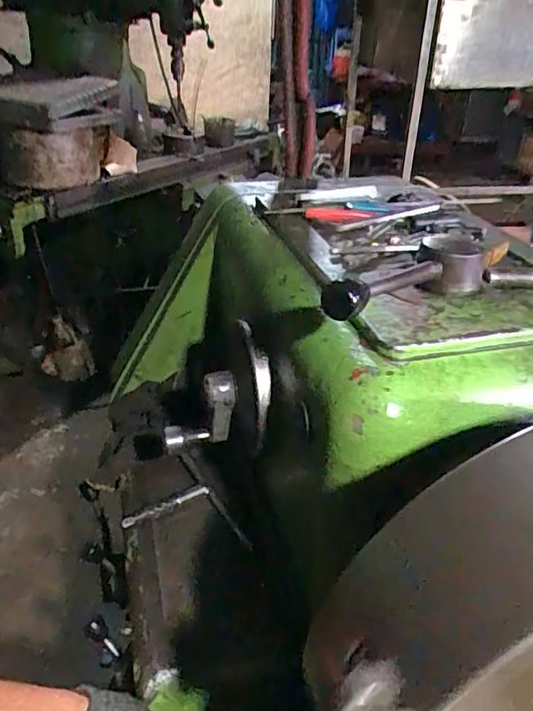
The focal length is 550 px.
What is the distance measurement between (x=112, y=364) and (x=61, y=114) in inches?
39.29

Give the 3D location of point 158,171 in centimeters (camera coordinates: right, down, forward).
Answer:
(-40.4, -68.8, 205.9)

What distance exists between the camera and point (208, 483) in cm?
81.6

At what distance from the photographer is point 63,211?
163.3 cm

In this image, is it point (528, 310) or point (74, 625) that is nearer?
point (528, 310)

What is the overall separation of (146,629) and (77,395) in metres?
1.668

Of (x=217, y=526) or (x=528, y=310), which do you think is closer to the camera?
(x=528, y=310)

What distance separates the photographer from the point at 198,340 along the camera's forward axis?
89.6 cm

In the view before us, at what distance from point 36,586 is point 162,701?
44.15 inches

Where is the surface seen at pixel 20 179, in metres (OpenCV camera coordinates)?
(-0.729, -0.522, 1.630)

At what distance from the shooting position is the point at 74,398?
7.169ft

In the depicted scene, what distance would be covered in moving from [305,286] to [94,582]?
1325mm

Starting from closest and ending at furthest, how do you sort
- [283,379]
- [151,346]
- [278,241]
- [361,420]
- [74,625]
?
[361,420] → [283,379] → [278,241] → [151,346] → [74,625]

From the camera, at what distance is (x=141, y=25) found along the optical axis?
7.579ft

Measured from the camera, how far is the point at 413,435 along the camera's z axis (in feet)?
1.434

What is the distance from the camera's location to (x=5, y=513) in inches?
68.35

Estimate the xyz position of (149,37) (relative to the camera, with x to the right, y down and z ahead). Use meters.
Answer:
(-0.503, -1.366, 2.365)

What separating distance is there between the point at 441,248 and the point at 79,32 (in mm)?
2153

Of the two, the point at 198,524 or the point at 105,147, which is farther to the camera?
the point at 105,147

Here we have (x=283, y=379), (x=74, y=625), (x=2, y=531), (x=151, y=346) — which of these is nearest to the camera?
(x=283, y=379)

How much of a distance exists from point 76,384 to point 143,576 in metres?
1.635

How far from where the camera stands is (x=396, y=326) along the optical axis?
481 millimetres

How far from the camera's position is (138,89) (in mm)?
2457
